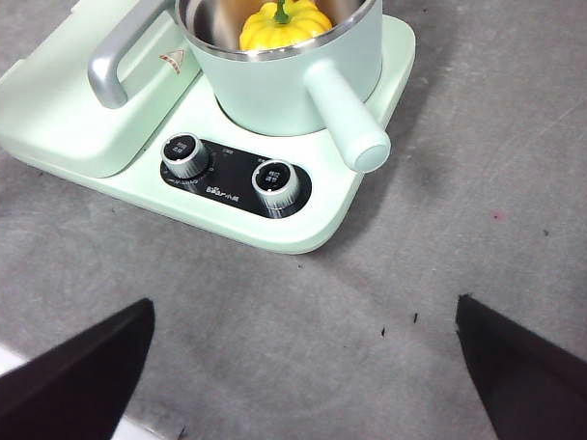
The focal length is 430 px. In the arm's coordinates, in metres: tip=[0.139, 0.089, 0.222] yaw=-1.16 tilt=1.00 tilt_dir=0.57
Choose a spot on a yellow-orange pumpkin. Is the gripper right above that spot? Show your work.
Yellow-orange pumpkin: at (278, 23)
Where the gripper would land: (376, 427)
Offset right in the picture ≈ -0.046 m
Offset up in the picture ≈ 0.286 m
Picture right, in the arm's axes = (cos(yaw), sin(yaw)) = (cos(-1.16), sin(-1.16)) = (0.399, -0.917)
Picture up, in the arm's axes = (-sin(yaw), cos(yaw)) = (0.917, 0.399)
Move = offset right × picture right + offset up × picture up = -0.046 × (0.399, -0.917) + 0.286 × (0.917, 0.399) = (0.244, 0.156) m
Goal = tip + move = (0.139, 0.089) + (0.244, 0.156) = (0.383, 0.245) m
Distance to move = √(0.244² + 0.156²) = 0.290 m
Lined up (within 0.02 m)? 0.290 ≥ 0.02, so no
